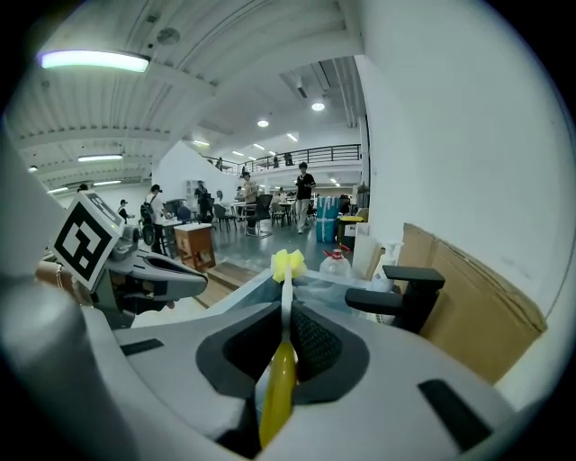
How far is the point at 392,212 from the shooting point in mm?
737

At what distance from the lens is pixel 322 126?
5486 millimetres

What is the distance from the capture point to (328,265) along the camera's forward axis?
3.298ft

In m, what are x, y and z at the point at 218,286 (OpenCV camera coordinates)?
(-0.860, 0.654, 1.521)

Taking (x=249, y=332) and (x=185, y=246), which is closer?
(x=249, y=332)

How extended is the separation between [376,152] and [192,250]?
278.9cm

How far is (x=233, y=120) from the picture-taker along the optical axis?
15.107 feet

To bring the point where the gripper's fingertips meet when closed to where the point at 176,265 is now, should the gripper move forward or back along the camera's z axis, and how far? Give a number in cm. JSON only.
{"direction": "forward", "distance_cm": 6.0}

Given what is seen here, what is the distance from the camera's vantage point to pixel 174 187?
357.6 cm

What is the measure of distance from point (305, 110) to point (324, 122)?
1.230m

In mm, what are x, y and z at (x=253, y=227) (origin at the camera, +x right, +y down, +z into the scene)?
(-950, -193, 3711)

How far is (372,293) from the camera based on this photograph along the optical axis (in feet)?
0.703

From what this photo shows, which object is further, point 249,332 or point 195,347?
point 249,332

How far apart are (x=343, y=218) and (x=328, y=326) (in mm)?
2490

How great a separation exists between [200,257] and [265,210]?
1.898 m

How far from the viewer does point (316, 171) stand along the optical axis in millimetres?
6380

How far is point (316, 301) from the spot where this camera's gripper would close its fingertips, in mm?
460

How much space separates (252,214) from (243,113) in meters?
4.622

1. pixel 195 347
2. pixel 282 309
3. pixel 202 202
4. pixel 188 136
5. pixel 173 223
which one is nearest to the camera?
pixel 195 347

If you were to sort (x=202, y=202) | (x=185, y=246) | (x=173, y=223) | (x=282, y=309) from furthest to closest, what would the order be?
(x=202, y=202)
(x=173, y=223)
(x=185, y=246)
(x=282, y=309)

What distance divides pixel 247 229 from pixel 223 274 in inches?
84.17

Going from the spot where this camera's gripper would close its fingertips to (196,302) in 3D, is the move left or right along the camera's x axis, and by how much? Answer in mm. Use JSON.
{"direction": "left", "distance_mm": 983}

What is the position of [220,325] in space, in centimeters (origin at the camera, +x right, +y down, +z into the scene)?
(-3.7, 5.0, 6.1)

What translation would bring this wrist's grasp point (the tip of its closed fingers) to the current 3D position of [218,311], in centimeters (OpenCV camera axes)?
(-17.3, 15.0, 19.7)

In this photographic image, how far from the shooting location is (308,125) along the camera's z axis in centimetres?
541.6

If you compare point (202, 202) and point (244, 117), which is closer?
point (202, 202)

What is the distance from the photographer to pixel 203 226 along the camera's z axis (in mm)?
1924
